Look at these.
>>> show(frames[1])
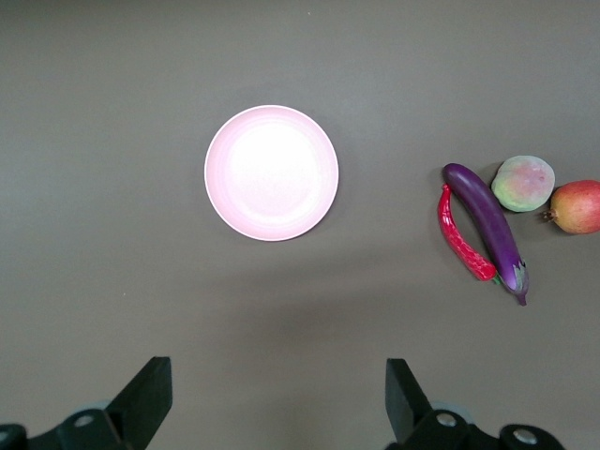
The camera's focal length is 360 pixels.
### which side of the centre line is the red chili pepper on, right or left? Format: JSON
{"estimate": "right"}

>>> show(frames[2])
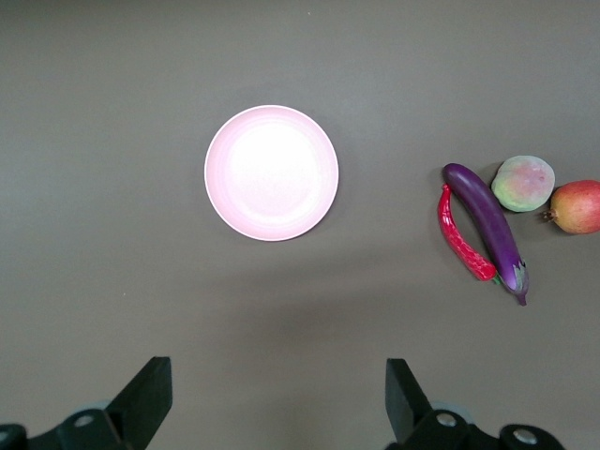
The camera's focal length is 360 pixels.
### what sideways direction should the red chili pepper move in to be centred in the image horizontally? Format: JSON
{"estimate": "left"}

